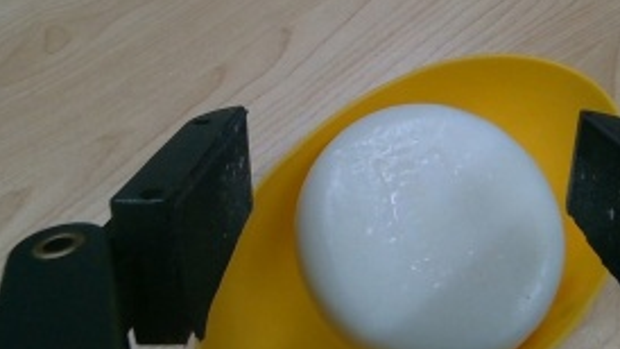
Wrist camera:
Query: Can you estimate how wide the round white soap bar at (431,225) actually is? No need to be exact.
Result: 6 cm.
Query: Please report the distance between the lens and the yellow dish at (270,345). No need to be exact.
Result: 12 cm.
